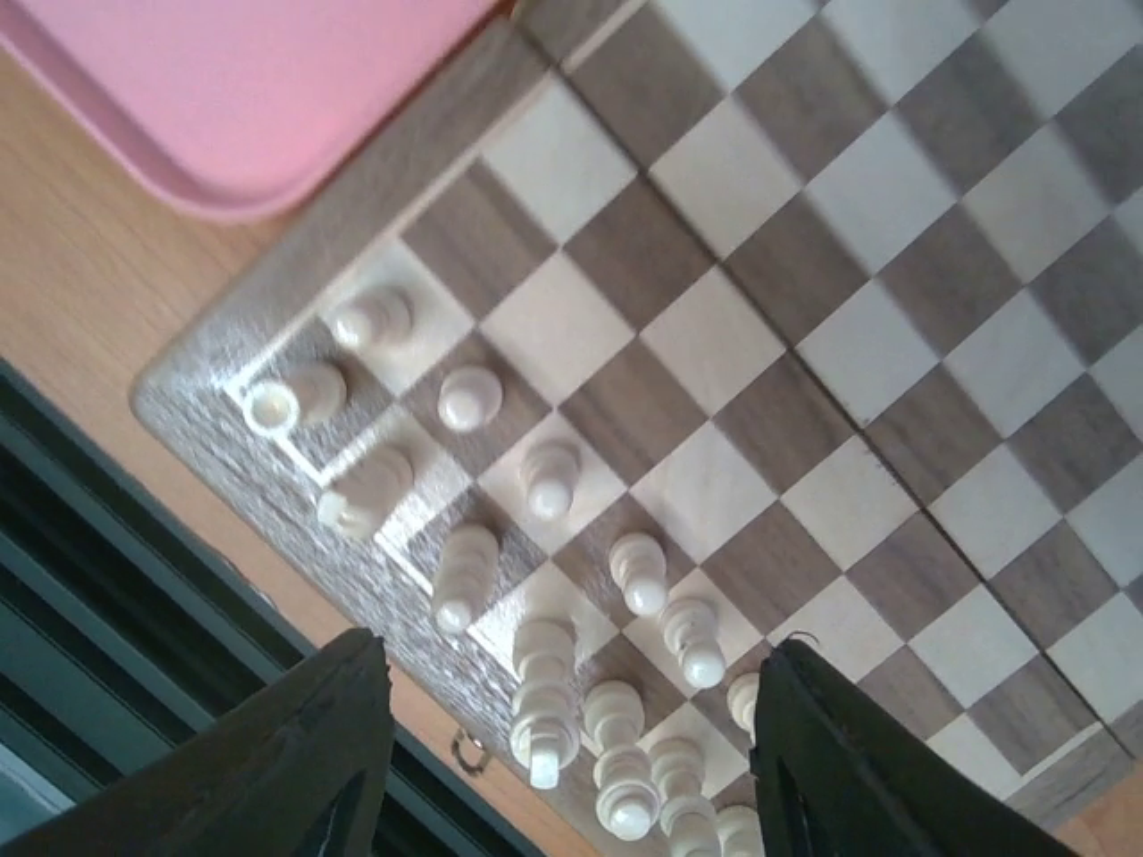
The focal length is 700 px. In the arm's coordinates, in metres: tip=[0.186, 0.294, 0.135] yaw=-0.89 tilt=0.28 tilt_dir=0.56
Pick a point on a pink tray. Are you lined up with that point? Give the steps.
Pink tray: at (227, 102)
Going straight down, the gripper lands at: (570, 514)
Offset right in the picture ~ -0.096 m
Offset up in the picture ~ 0.106 m
Picture right, in the arm's axes = (cos(yaw), sin(yaw)) = (cos(-0.89), sin(-0.89)) = (0.629, -0.777)
Picture up, in the arm's axes = (-sin(yaw), cos(yaw)) = (0.777, 0.629)
Move = offset right * picture right + offset up * picture up = -0.096 * (0.629, -0.777) + 0.106 * (0.777, 0.629) = (0.022, 0.141) m
New position = tip + move = (0.186, 0.294) + (0.022, 0.141) = (0.208, 0.435) m
Distance to move = sqrt(0.022**2 + 0.141**2) = 0.143 m
Lined up (within 0.02 m)? 0.143 >= 0.02, so no
